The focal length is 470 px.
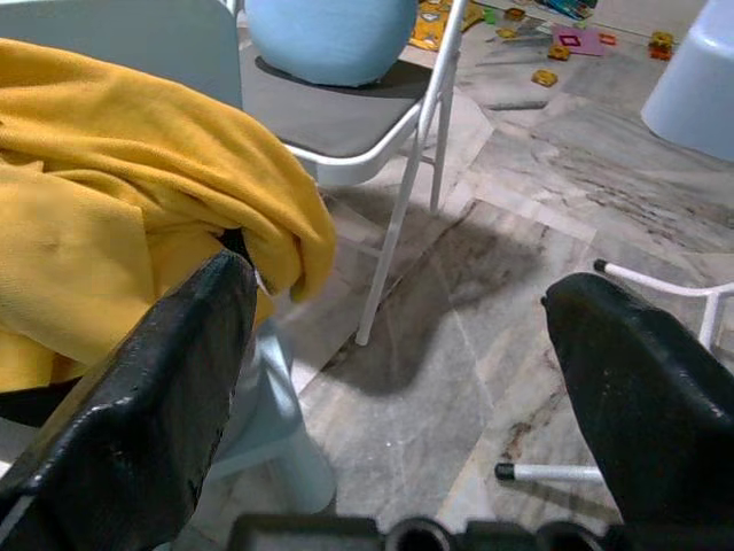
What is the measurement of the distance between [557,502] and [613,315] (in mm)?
854

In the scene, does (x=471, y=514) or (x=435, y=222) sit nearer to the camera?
(x=471, y=514)

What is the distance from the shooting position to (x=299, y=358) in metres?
0.929

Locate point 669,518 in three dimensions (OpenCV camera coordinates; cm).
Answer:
(4.4, 3.5, 6.7)

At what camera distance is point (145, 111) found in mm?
265

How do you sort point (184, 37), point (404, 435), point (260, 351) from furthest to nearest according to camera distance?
point (404, 435), point (260, 351), point (184, 37)

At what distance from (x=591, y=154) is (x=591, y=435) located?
151.0 cm

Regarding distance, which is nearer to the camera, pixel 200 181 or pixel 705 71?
pixel 705 71

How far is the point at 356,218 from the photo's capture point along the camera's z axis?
118.4cm

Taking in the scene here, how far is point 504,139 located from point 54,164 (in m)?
1.366

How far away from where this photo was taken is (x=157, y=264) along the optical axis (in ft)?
0.836

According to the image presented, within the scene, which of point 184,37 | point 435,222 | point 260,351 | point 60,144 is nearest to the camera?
point 60,144

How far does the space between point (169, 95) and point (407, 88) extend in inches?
24.09

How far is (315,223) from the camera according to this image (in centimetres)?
29.8

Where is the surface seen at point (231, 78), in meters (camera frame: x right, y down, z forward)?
(-0.153, -0.221, 0.514)

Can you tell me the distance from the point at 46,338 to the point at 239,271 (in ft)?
0.588

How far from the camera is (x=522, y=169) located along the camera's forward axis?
1.333 meters

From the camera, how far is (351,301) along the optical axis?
3.348ft

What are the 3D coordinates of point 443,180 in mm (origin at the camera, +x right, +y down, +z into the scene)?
(213, -263, 1286)

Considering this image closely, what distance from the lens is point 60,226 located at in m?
0.222

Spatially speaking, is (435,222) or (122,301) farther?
(435,222)

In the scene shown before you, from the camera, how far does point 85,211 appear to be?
0.229 metres

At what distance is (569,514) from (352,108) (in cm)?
77.0
